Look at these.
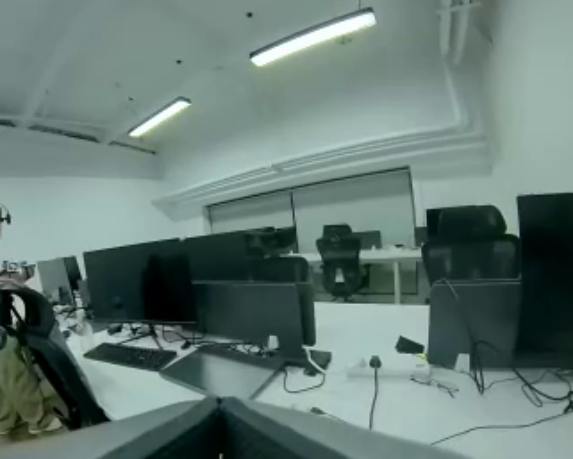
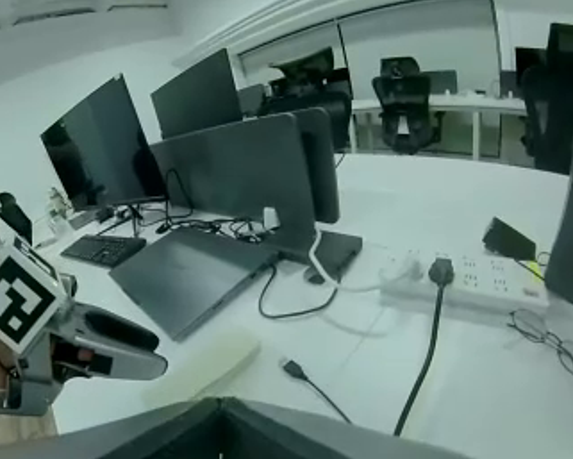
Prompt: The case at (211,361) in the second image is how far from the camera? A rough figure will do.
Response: 0.3 metres

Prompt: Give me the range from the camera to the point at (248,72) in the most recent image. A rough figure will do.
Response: 4.4 metres

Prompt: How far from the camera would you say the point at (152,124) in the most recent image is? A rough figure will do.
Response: 4.0 metres

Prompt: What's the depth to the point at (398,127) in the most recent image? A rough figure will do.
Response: 2.6 metres

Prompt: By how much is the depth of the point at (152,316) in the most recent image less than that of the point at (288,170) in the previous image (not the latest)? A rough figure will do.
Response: 3.7 metres

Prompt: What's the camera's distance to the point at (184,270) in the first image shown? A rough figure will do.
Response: 1.0 metres

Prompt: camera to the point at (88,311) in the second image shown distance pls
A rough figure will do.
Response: 0.2 metres

